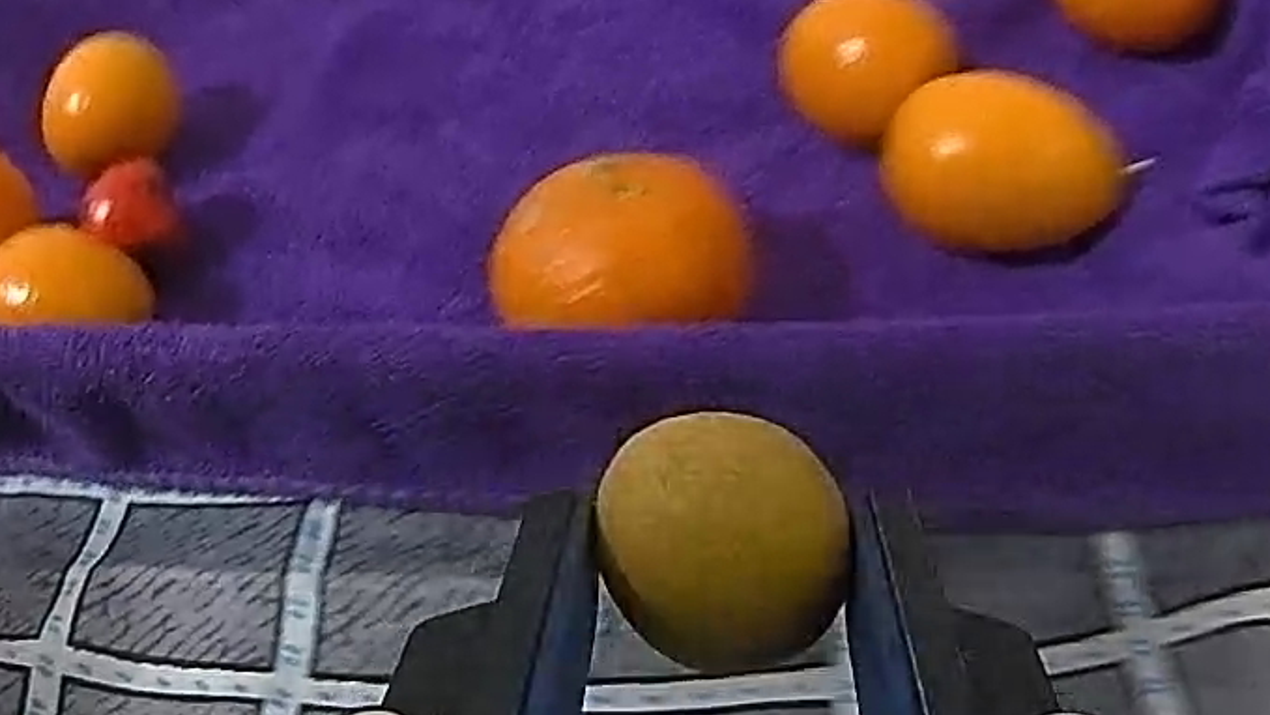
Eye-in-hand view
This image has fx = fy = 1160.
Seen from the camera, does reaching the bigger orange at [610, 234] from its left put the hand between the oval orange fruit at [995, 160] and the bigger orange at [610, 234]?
No.
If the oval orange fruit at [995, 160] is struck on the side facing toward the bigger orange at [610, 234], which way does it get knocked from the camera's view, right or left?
Right.
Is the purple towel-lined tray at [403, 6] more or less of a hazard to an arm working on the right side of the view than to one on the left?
Less.
